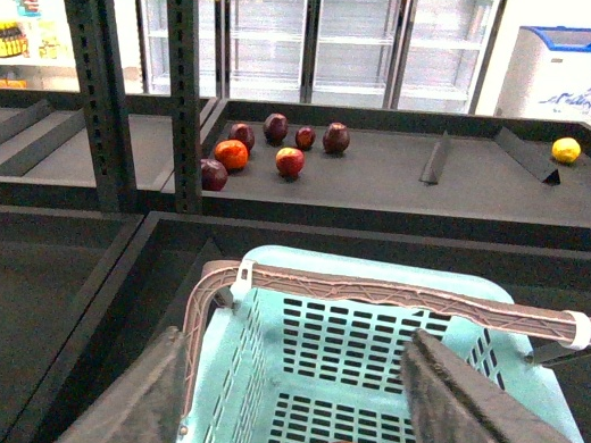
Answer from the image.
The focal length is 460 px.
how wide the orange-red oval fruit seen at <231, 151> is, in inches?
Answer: 3.3 inches
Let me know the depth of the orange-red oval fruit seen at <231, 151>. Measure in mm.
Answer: 1181 millimeters
